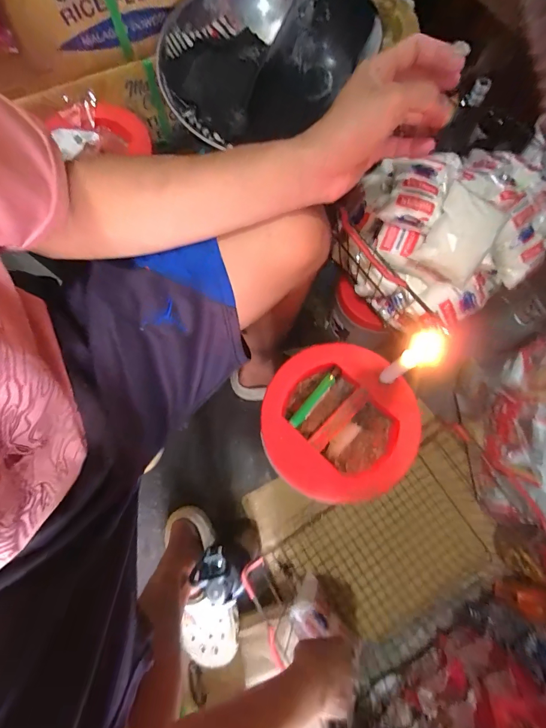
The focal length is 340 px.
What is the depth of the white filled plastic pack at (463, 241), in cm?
46.3
